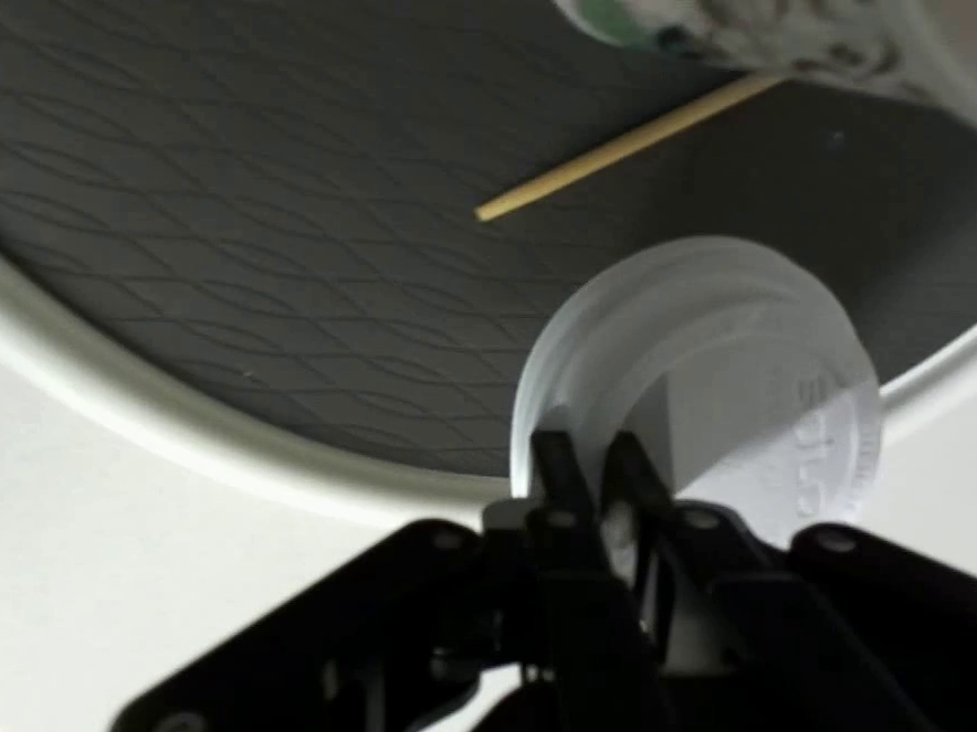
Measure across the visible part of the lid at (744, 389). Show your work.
True size ≈ 7.5 cm
Endpoints: (532, 349), (881, 416)
Size in pixels = √((881 − 532)² + (416 − 349)²) = 355 px
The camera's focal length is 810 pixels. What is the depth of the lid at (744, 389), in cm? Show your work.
Distance from the camera = focal length × true size / size in pixels = 810 × 7.5 / 355 = 17.1 cm
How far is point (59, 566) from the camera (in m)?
0.230
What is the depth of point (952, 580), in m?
0.112
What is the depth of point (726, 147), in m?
0.214
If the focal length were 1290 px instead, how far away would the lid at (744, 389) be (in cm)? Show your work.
Distance from the camera = focal length × true size / size in pixels = 1290 × 7.5 / 355 = 27.3 cm
